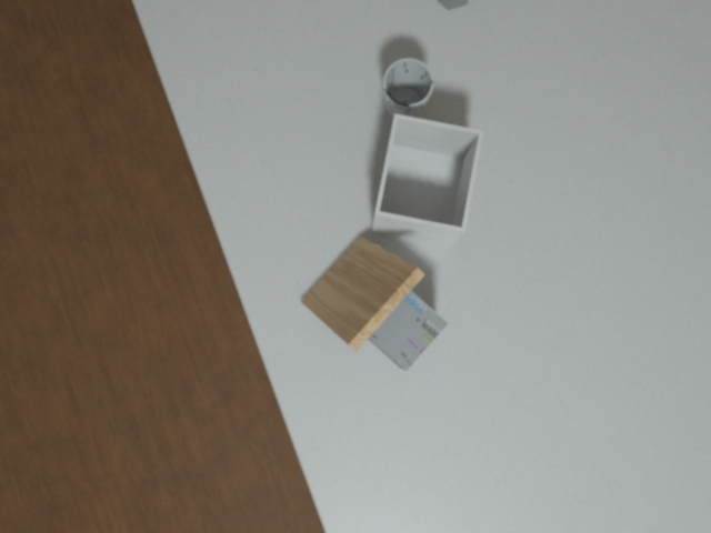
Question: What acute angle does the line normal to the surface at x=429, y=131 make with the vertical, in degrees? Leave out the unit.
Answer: 90

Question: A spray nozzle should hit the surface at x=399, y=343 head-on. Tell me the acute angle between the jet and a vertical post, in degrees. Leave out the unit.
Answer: 0

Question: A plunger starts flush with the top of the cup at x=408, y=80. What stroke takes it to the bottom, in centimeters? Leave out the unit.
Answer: 5.7

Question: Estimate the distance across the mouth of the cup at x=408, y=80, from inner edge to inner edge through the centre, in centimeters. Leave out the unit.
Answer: 4.5

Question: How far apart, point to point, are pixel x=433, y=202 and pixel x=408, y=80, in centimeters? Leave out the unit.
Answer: 13.2

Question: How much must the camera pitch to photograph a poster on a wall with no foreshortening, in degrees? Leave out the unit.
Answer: 83

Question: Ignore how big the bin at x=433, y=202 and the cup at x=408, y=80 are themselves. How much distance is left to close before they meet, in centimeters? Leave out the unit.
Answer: 1.8

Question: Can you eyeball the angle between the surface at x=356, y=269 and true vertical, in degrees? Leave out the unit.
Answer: 34

